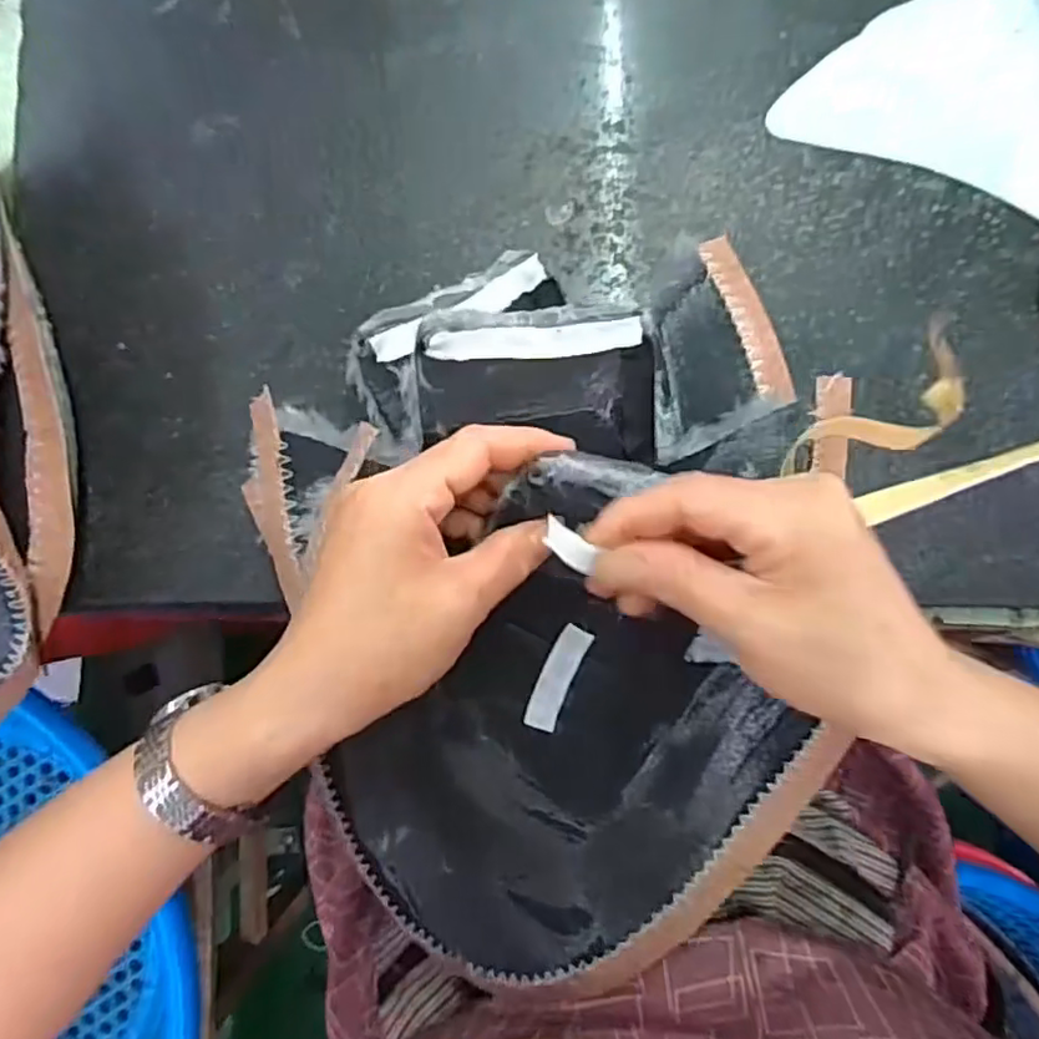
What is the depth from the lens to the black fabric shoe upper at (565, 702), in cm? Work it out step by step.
Edge pixels: (474, 273), (651, 965)
Real size across the line of sight: about 28.6 cm
Apparent size = sqrt((651 - 474)^2 + (965 - 273)^2) = 714 px
Focal length: about 740 px
Distance = focal length * real size / apparent size = 740 * 28.6 / 714 = 29.6 cm
